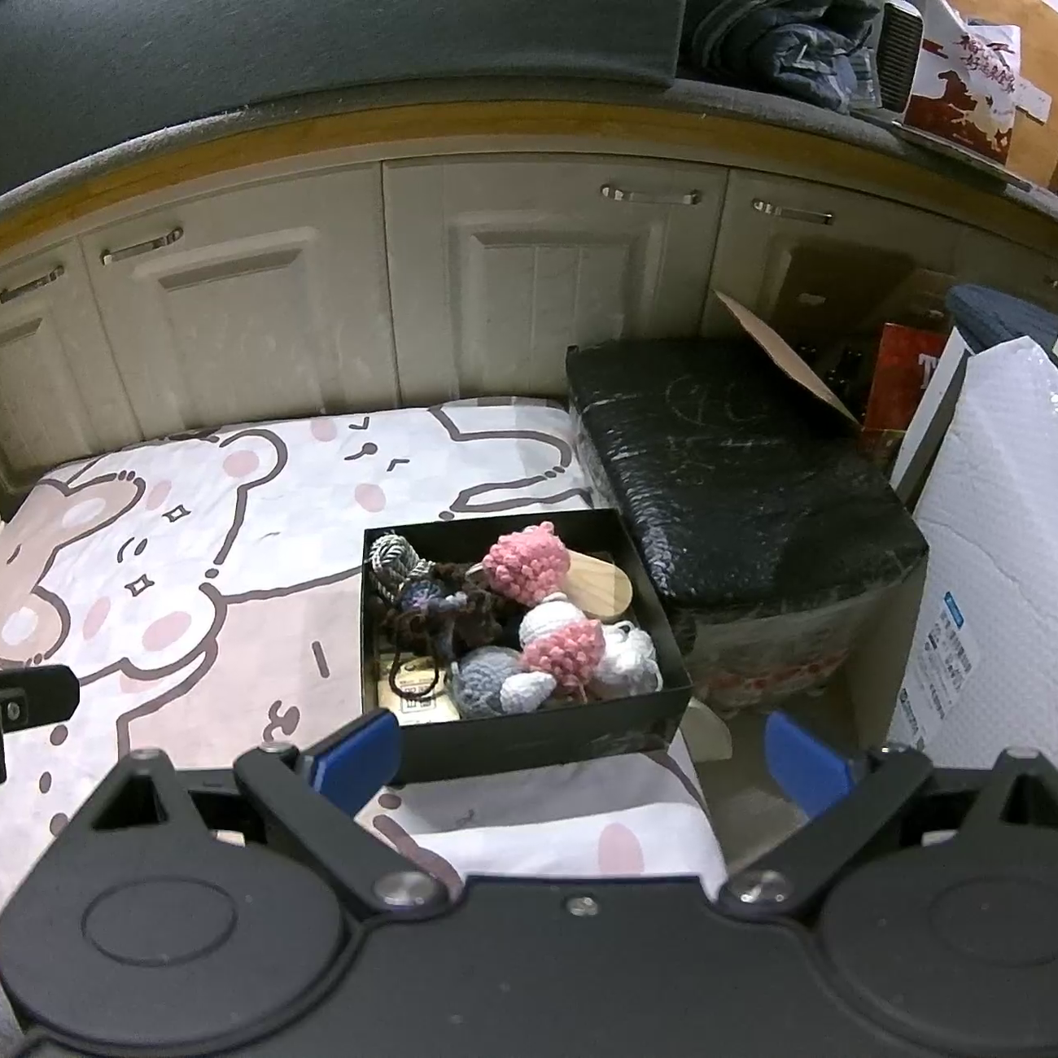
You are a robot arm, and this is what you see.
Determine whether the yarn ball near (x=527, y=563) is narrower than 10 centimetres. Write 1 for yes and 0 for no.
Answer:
1
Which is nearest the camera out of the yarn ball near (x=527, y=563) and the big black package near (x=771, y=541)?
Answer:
the yarn ball
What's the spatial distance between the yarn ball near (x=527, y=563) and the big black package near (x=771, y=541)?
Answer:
~0.183 metres
